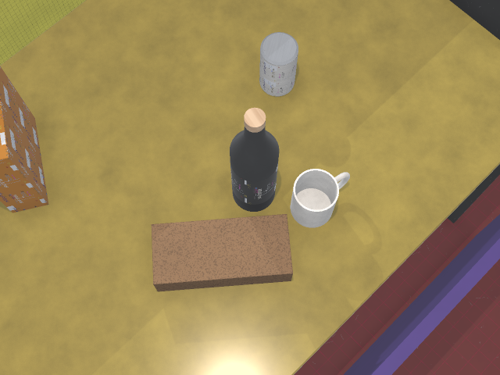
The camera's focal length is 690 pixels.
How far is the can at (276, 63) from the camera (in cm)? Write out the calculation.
Physical size ≈ 6.3 cm
Endpoints: (260, 63), (296, 64)
Size in pixels = √((296 - 260)² + (64 - 63)²) = 36 px
Depth = focal length × physical size / size in pixels = 690 × 6.3 / 36 = 120.8 cm
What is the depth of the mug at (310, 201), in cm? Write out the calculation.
Physical size ≈ 10.2 cm
Endpoints: (300, 223), (326, 171)
Size in pixels = √((326 - 300)² + (223 - 171)²) = 58 px
Depth = focal length × physical size / size in pixels = 690 × 10.2 / 58 = 121.3 cm
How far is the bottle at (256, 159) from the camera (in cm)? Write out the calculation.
Physical size ≈ 7.1 cm
Endpoints: (230, 159), (277, 159)
Size in pixels = 277 - 230 = 47 px
Depth = focal length × physical size / size in pixels = 690 × 7.1 / 47 = 104.2 cm
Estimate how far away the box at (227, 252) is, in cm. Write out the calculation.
Physical size ≈ 22.5 cm
Endpoints: (153, 258), (290, 247)
Size in pixels = √((290 - 153)² + (258 - 247)²) = 137 px
Depth = focal length × physical size / size in pixels = 690 × 22.5 / 137 = 113.3 cm
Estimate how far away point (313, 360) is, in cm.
191.2
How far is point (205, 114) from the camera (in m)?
1.282
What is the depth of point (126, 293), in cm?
116.8
